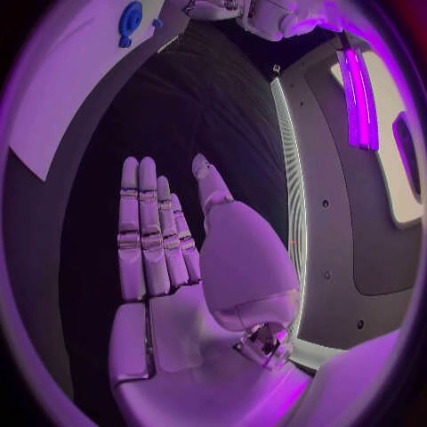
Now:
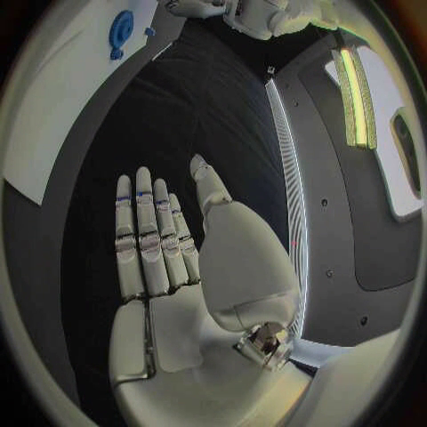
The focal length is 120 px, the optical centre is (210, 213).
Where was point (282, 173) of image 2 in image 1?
[284, 172]
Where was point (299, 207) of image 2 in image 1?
[300, 207]
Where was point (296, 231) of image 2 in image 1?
[296, 231]
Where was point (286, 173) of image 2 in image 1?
[287, 172]
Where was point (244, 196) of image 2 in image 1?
[245, 194]
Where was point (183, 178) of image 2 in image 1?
[186, 171]
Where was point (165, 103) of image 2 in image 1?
[170, 96]
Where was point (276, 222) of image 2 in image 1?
[276, 222]
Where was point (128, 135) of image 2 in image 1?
[132, 127]
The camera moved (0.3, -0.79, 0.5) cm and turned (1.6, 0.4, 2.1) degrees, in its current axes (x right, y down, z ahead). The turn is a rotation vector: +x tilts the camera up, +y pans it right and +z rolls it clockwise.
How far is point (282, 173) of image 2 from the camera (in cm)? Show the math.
Match in image 1: (284, 172)
Lens distortion: too large to triangulate
Depth ≈ 128.1 cm
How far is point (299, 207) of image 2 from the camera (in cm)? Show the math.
Match in image 1: (300, 207)
Lens distortion: too large to triangulate
Depth ≈ 113.1 cm
